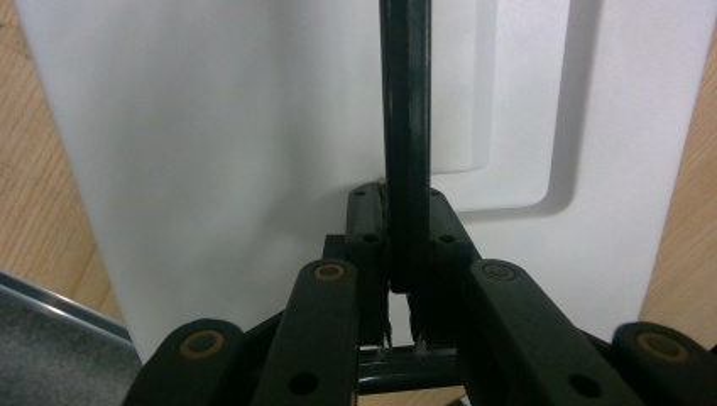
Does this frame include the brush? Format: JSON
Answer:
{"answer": false}
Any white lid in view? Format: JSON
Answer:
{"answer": true}
